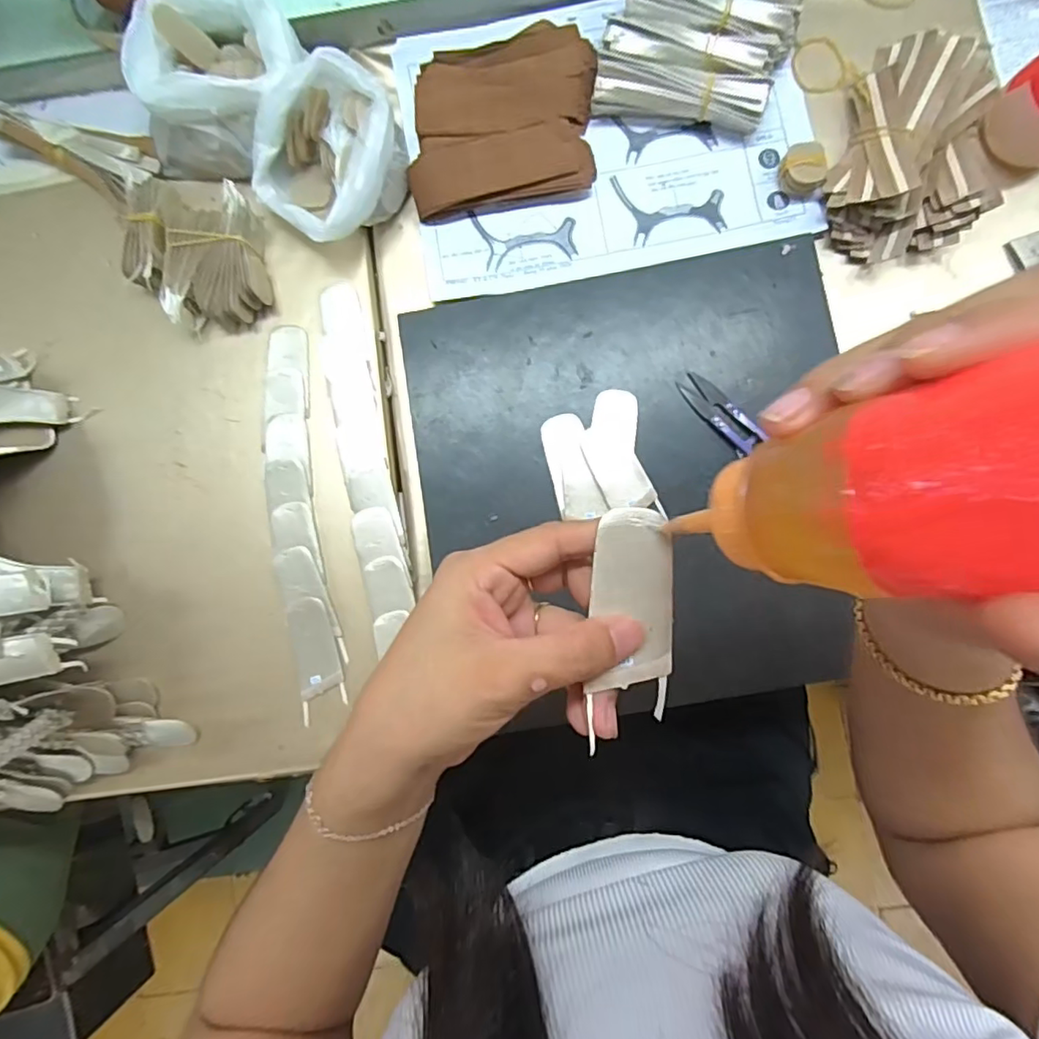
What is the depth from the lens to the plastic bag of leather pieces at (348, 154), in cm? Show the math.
Edge pixels: (327, 47), (327, 243)
Actual span across the view: about 14.2 cm
Apparent span = 243 - 47 = 196 px
Focal length: about 580 px
Distance = focal length * actual span / apparent span = 580 * 14.2 / 196 = 42.0 cm
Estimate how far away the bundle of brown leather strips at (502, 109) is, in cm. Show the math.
Edge pixels: (535, 23), (535, 201)
Actual span across the view: about 13.4 cm
Apparent span = 201 - 23 = 178 px
Distance = focal length * actual span / apparent span = 580 * 13.4 / 178 = 43.7 cm
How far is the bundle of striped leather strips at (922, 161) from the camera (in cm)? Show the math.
Edge pixels: (914, 33), (914, 256)
Actual span across the view: about 15.7 cm
Apparent span = 256 - 33 = 223 px
Distance = focal length * actual span / apparent span = 580 * 15.7 / 223 = 40.8 cm
